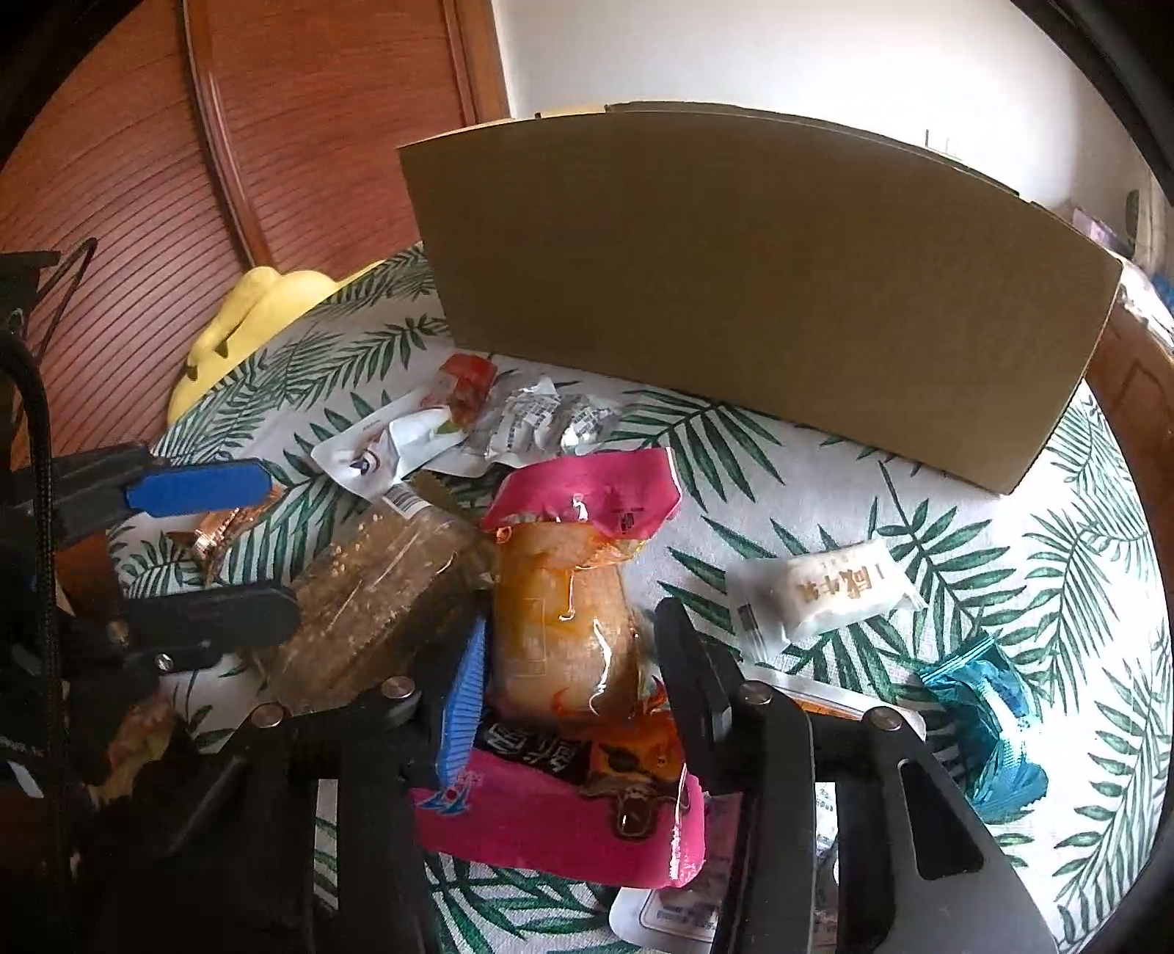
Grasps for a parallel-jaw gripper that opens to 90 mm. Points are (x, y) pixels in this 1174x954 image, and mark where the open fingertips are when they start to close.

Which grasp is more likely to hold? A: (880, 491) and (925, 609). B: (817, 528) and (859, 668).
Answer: B

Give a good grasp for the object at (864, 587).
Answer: [[809, 539], [832, 663]]

